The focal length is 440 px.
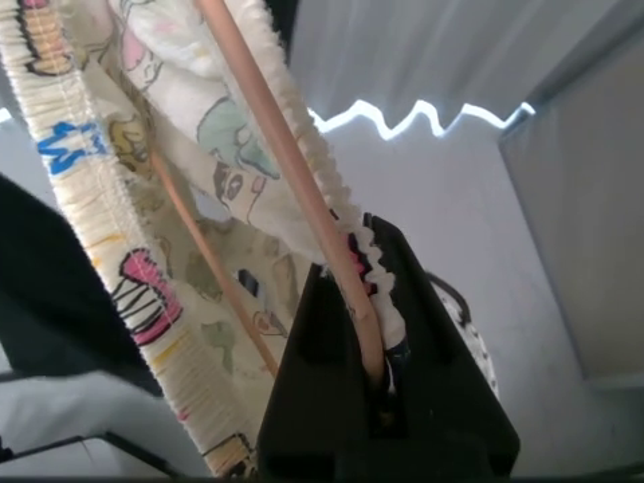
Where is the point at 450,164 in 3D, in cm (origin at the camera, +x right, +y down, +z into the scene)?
(41.1, -24.8, 138.2)

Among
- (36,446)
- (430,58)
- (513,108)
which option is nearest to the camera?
(36,446)

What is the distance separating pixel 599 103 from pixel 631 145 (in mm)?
149

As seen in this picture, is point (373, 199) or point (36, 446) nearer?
point (36, 446)

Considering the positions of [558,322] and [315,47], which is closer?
[315,47]

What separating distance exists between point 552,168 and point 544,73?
0.278 metres

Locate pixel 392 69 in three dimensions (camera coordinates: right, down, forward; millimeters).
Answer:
(191, -466, 1162)

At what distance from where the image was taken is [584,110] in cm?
118.0

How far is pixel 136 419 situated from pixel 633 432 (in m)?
1.365

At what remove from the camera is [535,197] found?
52.85 inches

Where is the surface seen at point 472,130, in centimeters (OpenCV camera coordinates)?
(50.0, -36.7, 142.3)

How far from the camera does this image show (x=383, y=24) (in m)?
1.001

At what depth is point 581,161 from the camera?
1.197 metres

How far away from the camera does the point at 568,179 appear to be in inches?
48.60

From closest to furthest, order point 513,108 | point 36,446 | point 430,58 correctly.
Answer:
point 36,446
point 430,58
point 513,108

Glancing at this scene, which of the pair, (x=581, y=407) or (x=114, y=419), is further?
(x=581, y=407)

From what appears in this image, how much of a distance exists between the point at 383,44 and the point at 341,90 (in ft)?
0.635

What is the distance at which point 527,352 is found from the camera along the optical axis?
1238 millimetres

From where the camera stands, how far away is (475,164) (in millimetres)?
1401

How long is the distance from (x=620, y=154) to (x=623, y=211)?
0.145 metres

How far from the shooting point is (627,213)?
1.085 meters

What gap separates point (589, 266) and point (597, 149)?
0.319 m

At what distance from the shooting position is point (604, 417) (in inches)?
48.30
